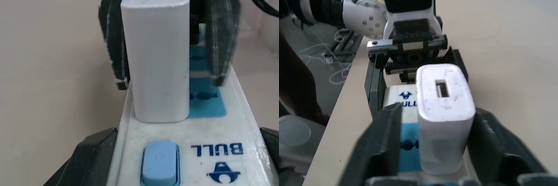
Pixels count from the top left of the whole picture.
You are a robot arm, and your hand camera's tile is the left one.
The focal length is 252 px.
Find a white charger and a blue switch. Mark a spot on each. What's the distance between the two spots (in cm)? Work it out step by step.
White charger: pixel (154, 54), depth ≈ 8.6 cm
Blue switch: pixel (159, 164), depth ≈ 8.0 cm
Offset across the image ≈ 3.7 cm
Depth offset = 8.6 - 8.0 = 0.6 cm
Total distance = sqrt(offset across the image^2 + depth offset^2) = sqrt(3.7^2 + 0.6^2) = 3.7 cm
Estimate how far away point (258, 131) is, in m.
0.096
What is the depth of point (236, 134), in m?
0.095
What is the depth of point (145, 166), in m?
0.080
